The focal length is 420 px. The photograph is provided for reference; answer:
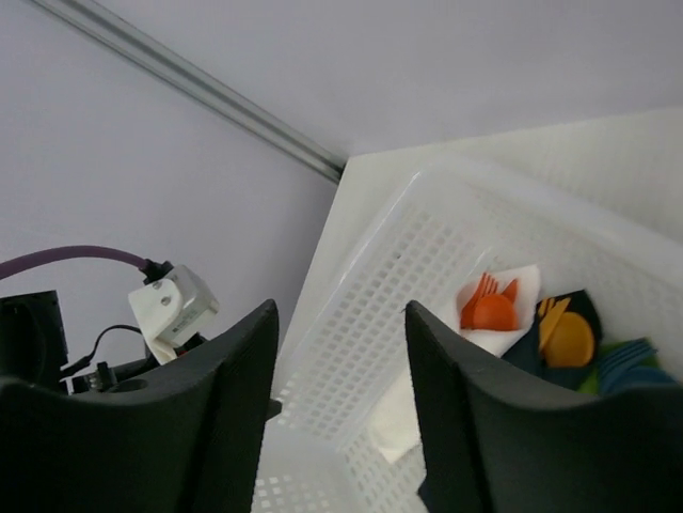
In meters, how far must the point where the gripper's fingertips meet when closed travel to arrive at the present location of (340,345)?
0.272

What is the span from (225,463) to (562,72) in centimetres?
34.9

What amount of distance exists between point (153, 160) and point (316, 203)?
0.801 ft

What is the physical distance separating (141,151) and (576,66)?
46.2 centimetres

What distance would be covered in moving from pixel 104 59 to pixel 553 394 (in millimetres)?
561

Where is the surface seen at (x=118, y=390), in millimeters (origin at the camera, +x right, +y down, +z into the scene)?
(-40, 23, 73)

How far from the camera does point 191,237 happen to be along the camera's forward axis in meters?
0.549

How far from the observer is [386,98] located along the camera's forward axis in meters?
0.438

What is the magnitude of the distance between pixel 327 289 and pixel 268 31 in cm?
25.0

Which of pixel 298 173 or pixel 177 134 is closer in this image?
pixel 177 134

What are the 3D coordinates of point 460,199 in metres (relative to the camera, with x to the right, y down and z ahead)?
(0.093, -0.049, 0.339)

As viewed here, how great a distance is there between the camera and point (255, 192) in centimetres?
59.6

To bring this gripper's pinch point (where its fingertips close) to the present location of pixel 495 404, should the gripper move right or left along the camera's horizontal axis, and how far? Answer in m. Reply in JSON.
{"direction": "right", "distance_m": 0.024}

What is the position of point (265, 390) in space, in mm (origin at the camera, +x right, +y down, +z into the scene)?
(-25, 40, 126)

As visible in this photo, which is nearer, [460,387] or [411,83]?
[460,387]

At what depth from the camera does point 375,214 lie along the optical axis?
0.524 metres

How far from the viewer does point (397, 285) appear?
39.9 centimetres

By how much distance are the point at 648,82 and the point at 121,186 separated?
52.4 cm

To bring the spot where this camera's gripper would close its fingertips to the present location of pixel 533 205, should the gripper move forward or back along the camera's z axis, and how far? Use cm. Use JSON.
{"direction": "forward", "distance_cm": 11.1}

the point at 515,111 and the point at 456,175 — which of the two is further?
the point at 515,111

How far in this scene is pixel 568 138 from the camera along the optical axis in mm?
358

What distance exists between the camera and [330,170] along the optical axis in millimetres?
645

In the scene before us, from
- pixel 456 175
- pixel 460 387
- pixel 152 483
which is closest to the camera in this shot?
pixel 152 483

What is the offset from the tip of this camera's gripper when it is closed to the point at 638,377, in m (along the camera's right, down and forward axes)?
(0.173, 0.053, 0.093)

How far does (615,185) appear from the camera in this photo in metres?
0.313

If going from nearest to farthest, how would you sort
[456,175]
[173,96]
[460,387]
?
[460,387], [456,175], [173,96]

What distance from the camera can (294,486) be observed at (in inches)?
15.09
